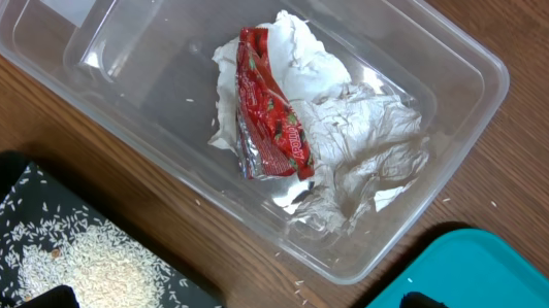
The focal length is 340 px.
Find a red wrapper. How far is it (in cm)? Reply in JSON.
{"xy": [273, 145], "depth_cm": 28.0}
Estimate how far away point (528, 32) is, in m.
0.309
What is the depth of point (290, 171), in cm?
28.2
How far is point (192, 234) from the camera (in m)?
0.344
